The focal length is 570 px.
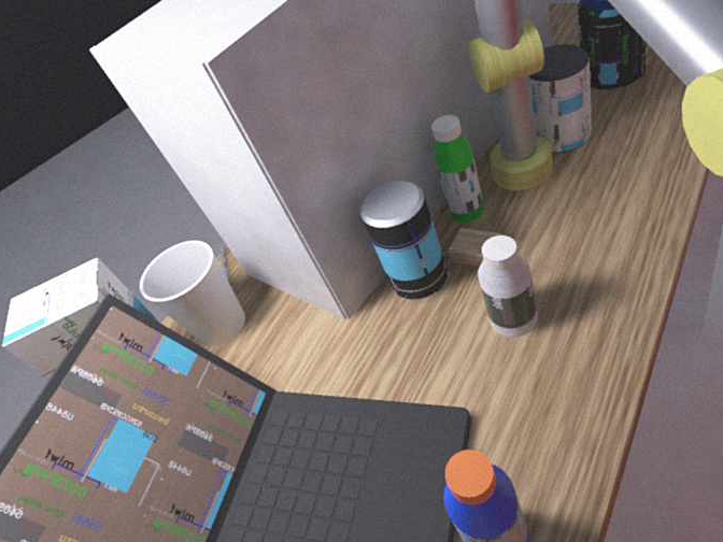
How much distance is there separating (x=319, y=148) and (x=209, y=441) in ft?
0.947

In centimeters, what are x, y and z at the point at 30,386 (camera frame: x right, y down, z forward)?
(-118.3, 41.3, 205.6)

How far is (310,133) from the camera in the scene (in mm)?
512

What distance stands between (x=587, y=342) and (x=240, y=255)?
16.19 inches

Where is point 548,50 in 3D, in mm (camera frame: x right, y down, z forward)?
(223, -264, 670)

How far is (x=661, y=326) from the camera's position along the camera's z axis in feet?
1.680

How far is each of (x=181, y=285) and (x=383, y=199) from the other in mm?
275

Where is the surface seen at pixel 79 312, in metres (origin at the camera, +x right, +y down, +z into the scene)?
(-0.258, 0.038, 0.525)

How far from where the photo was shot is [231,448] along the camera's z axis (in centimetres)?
53.7

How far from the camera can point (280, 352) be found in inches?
25.09

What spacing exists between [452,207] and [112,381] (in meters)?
0.405

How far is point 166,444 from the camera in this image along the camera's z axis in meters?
0.502

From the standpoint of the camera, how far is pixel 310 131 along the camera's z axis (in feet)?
1.677

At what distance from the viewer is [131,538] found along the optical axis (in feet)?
1.509

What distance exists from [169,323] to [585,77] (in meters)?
0.585

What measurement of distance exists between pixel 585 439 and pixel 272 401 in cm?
29.9

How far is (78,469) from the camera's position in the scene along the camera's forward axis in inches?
17.87

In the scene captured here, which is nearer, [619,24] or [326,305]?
[326,305]

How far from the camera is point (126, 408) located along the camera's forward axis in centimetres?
49.2
